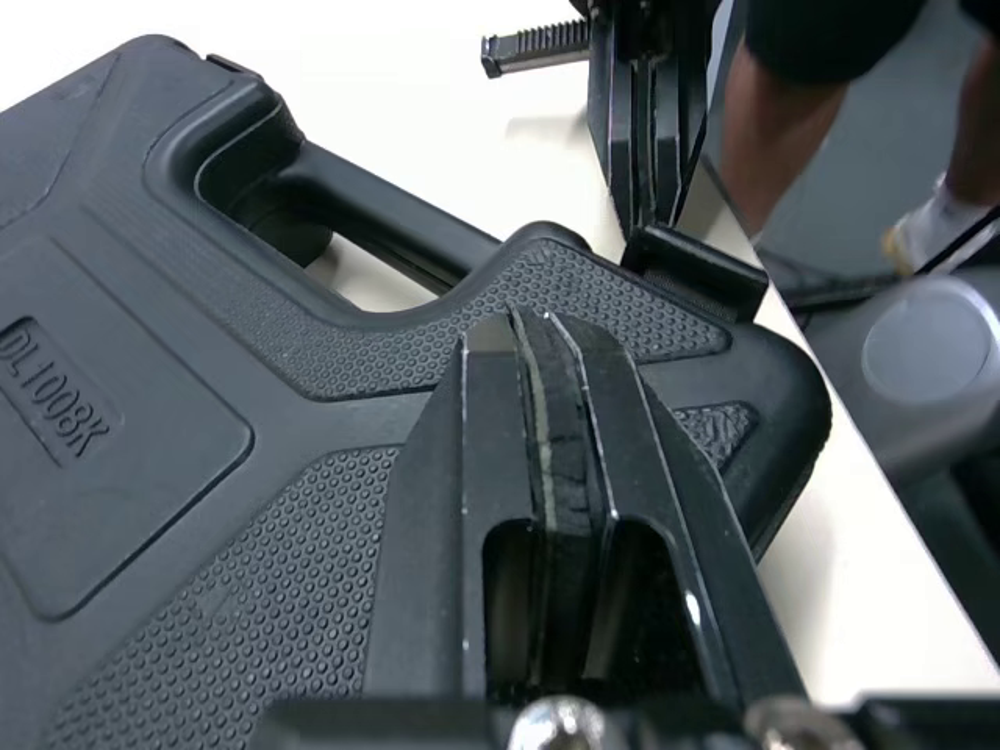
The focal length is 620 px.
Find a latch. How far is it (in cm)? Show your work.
Location: (696, 266)
Edges: (630, 240), (761, 302)
Size in pixels = √((761 − 630)² + (302 − 240)²) = 145 px
Physical size ≈ 3.4 cm
Depth = focal length × physical size ÷ size in pixels = 620 × 3.4 ÷ 145 = 14.5 cm
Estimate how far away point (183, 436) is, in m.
0.11
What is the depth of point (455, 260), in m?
0.15
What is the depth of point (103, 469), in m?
0.11
